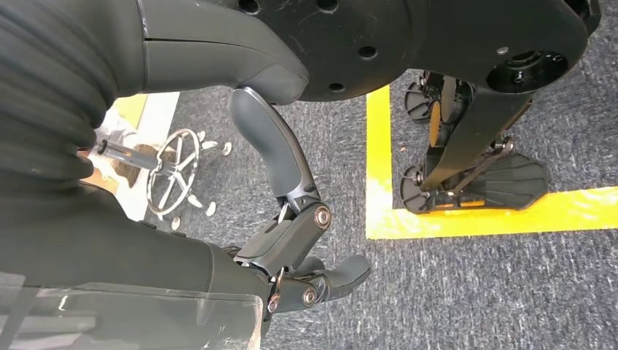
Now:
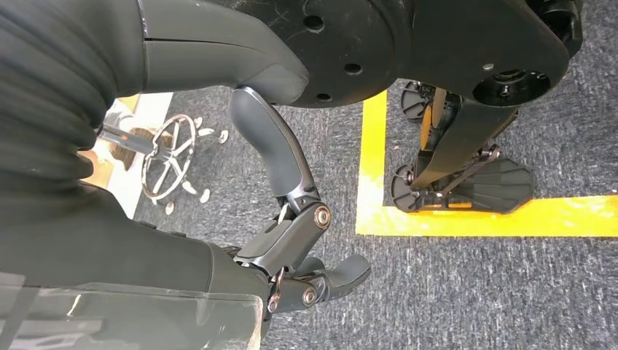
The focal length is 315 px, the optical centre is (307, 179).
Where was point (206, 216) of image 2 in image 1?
[213, 229]
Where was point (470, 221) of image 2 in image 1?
[483, 219]
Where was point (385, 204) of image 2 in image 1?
[394, 207]
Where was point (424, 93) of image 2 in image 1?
[428, 93]
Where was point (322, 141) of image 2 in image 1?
[327, 148]
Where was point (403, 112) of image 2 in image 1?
[407, 113]
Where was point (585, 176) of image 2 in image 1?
[601, 166]
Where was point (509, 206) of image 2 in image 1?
[524, 202]
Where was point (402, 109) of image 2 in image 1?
[406, 110]
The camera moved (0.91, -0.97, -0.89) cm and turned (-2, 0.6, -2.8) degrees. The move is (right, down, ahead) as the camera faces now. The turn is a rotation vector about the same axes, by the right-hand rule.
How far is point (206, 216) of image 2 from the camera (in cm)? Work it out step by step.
In image 1: (213, 229)
Lens distortion: small
Without the rotation = (213, 229) rotated by (2, -0.6, 2.8) degrees = (208, 213)
Parallax in y = 213 − 216 = -3 px, too small to triangulate
Depth by eye ≈ 111.2 cm
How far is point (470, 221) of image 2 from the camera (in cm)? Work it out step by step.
In image 1: (483, 219)
Lens distortion: small
Without the rotation = (483, 219) rotated by (2, -0.6, 2.8) degrees = (476, 216)
Parallax in x = 476 − 470 = 6 px, too small to triangulate
Depth by eye ≈ 60.5 cm
